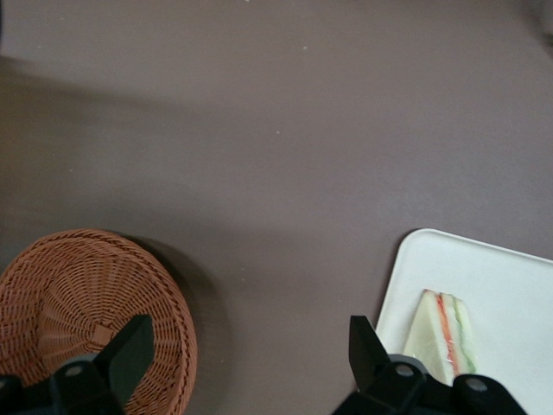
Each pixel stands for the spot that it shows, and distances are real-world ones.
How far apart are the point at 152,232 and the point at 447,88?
0.419 meters

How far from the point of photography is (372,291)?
16.42 inches

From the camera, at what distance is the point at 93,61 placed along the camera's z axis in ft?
1.534

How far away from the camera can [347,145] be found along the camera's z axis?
16.52 inches

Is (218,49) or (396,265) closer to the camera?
(396,265)

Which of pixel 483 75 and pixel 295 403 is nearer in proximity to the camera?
pixel 483 75

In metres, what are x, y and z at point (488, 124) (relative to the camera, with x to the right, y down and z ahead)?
(0.249, -0.105, 0.396)

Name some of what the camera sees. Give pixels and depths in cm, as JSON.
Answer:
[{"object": "pale tray", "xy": [511, 285], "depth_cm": 39.3}, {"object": "basket", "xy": [78, 295], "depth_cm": 45.5}]

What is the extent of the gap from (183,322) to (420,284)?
0.288 m

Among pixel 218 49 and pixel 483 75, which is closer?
pixel 483 75

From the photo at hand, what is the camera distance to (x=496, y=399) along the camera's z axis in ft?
0.296

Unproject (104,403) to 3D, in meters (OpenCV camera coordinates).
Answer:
(-0.044, 0.048, 0.084)

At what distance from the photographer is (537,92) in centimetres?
38.8

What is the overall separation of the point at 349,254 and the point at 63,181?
41.2 centimetres

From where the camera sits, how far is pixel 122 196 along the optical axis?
0.463m

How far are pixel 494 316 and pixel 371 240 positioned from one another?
168 millimetres

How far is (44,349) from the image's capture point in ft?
1.538

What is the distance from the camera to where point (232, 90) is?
1.443 ft
